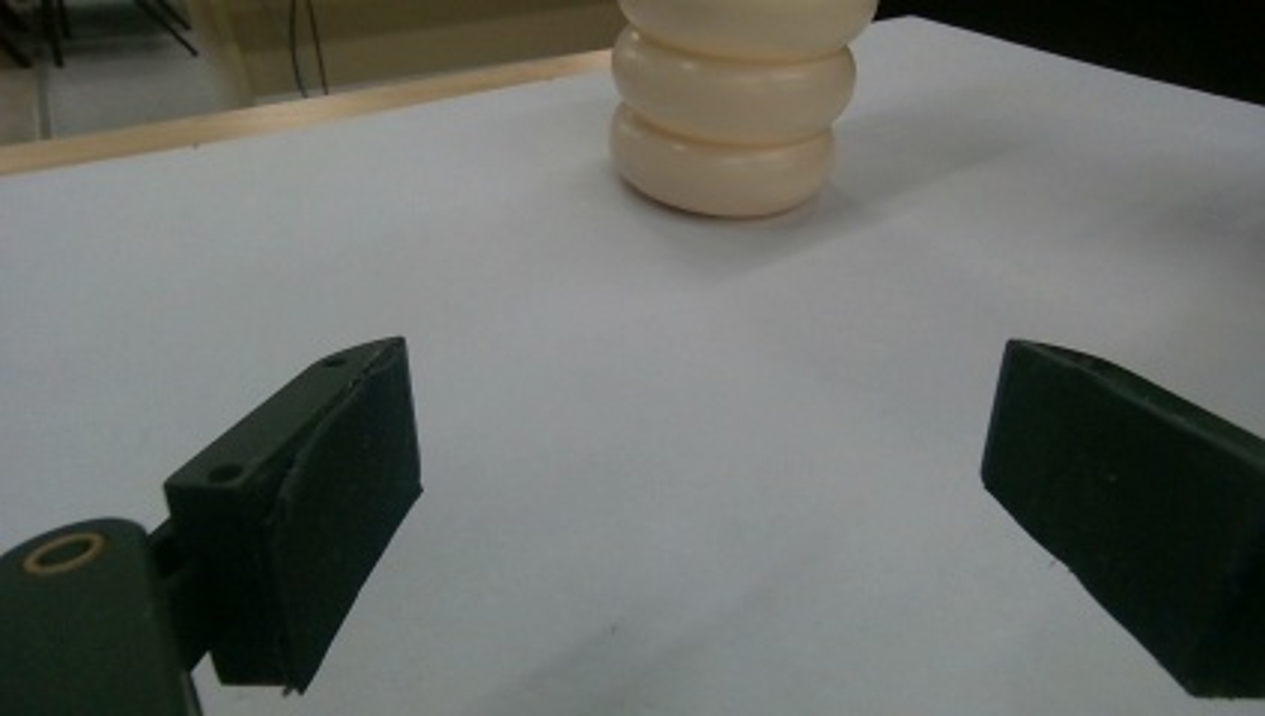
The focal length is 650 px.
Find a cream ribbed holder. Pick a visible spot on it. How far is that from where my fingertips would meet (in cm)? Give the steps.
Where the fingertips would meet: at (687, 401), depth ~ 11.4 cm
Cream ribbed holder: at (732, 67), depth ~ 24.2 cm
Ahead = object depth - fingertip depth = 24.2 - 11.4 = 12.8 cm
Right of the fingertips ~ 2.8 cm
Down from the fingertips ~ -11.7 cm
Distance = sqrt(ahead**2 + right**2 + down**2) = sqrt(12.8**2 + 2.8**2 + (-11.7)**2) = 17.6 cm
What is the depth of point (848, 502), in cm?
17.1
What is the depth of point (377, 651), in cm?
13.5
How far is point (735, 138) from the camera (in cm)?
25.5
